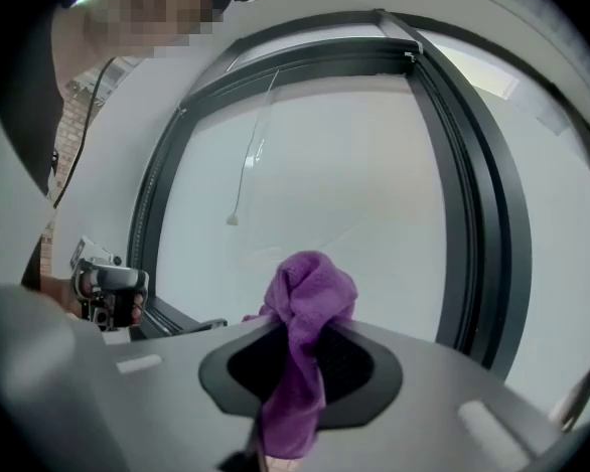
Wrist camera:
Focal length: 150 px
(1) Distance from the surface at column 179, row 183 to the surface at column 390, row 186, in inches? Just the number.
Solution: 25.9
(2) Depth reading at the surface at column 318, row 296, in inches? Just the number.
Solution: 3.4
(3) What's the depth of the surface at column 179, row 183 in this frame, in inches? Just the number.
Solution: 18.9
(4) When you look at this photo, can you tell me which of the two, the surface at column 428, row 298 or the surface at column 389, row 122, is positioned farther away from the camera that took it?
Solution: surface at column 389, row 122
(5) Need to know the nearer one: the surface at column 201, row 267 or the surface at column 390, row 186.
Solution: surface at column 390, row 186
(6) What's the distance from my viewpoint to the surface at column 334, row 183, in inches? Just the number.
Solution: 11.4
